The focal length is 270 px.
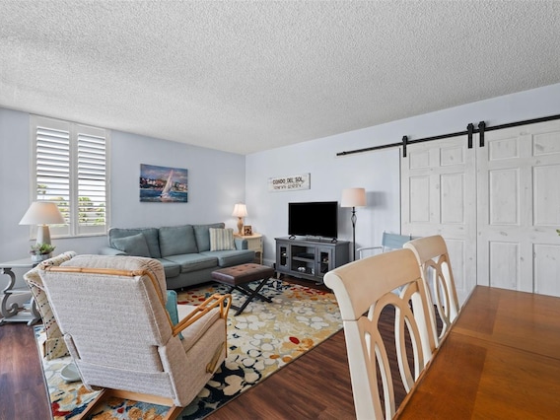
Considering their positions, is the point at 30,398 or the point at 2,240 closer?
the point at 30,398

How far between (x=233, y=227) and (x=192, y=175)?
139 cm

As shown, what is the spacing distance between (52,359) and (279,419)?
1.97 meters

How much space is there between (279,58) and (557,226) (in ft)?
10.3

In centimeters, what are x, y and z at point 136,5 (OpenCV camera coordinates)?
(-87, -123, 165)

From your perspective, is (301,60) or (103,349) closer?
(103,349)

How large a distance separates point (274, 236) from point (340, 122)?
2.57m

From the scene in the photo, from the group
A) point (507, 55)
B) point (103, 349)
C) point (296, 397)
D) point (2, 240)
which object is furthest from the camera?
point (2, 240)

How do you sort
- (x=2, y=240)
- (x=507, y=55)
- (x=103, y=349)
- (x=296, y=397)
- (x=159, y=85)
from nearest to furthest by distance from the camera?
(x=103, y=349), (x=296, y=397), (x=507, y=55), (x=159, y=85), (x=2, y=240)

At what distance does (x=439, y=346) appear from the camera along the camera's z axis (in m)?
0.91

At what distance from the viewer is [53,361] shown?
7.28 ft

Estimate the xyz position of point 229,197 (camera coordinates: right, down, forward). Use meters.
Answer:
(-1.06, -0.26, 5.71)

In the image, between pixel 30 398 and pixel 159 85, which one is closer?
pixel 30 398

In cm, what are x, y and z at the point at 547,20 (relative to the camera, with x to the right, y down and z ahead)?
(175, -124, 179)

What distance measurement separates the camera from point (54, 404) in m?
1.73

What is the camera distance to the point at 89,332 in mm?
1444

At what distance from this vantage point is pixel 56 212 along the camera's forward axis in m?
3.15

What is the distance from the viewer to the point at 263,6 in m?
1.66

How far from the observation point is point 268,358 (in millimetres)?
2240

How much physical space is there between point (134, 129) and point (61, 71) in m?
1.73

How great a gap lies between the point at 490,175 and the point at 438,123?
2.88 ft

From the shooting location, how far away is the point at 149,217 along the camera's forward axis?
4539 millimetres

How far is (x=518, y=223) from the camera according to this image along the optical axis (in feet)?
9.61
